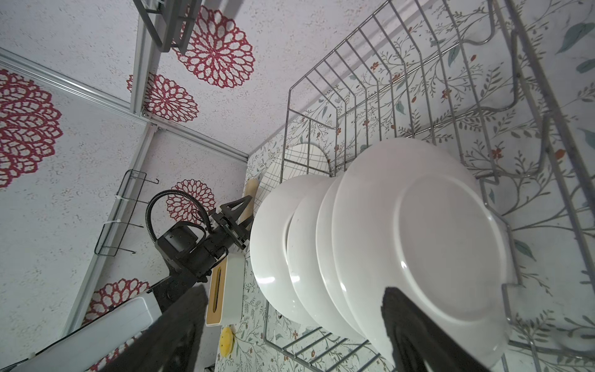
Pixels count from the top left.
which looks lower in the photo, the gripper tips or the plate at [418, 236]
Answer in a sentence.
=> The gripper tips are lower in the photo.
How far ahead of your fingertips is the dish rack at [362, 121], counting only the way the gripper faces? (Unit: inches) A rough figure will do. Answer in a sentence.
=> The forward offset of the dish rack at [362, 121] from the gripper's fingertips along the approach axis is 15 inches.
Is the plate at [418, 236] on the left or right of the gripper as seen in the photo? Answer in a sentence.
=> Measured against the claw, the plate at [418, 236] lies right.
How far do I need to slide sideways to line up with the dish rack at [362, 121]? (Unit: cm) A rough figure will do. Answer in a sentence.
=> The left/right displacement of the dish rack at [362, 121] relative to the tool tip is 14 centimeters to the right.
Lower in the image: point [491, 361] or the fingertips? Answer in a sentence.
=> In the image, point [491, 361] appears lower than the fingertips.
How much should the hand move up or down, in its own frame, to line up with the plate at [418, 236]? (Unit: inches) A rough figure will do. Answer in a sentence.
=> The TCP, moving up or down in gripper coordinates to center on the plate at [418, 236], needs to go 1 inch down.
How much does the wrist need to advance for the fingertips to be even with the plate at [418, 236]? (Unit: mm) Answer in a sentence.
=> Moving straight along its axis, the tool tip reaches the level of the plate at [418, 236] after 65 millimeters.
